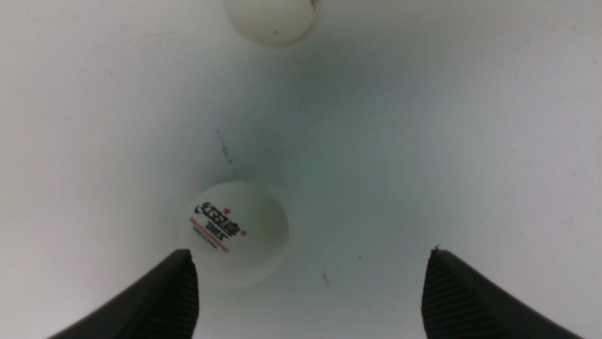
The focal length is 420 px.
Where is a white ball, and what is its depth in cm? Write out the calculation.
Position in the image: (235, 248)
Edges: (215, 186), (257, 282)
Apparent size = sqrt((257 - 215)**2 + (282 - 186)**2) = 105 px
Actual size ~ 4.2 cm
Depth = focal length * actual size / apparent size = 420 * 4.2 / 105 = 16.8 cm
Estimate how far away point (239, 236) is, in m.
0.17
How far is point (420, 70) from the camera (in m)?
0.22
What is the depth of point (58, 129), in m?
0.16
